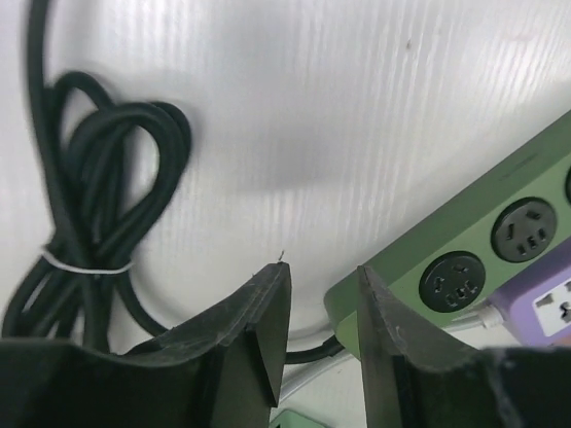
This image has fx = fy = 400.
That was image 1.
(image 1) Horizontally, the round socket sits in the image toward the right.
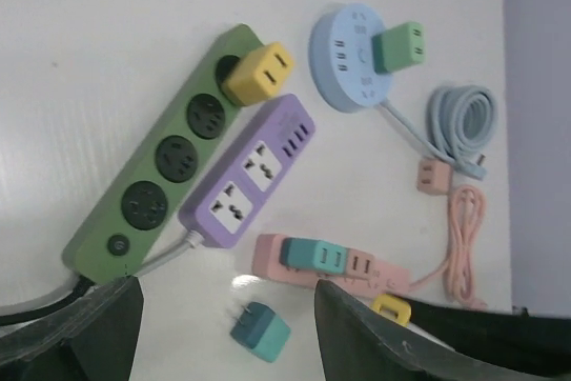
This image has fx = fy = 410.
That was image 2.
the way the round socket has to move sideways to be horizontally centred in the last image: right.
